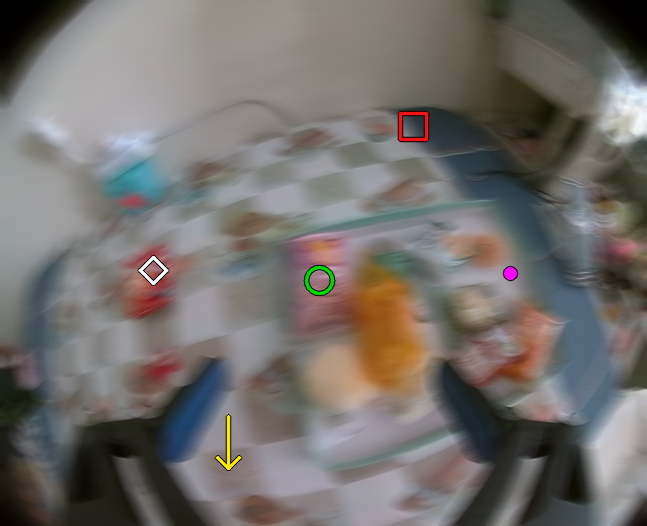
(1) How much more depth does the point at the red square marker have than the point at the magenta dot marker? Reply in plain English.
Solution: 6.1 in more distance.
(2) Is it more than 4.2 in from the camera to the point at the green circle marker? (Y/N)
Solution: Y
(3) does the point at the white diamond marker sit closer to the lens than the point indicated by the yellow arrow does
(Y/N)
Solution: N
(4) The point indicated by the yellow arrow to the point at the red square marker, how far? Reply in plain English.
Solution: roughly 23.0 in
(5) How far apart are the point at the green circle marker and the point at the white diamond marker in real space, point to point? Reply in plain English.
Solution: I'd say 8.4 in.
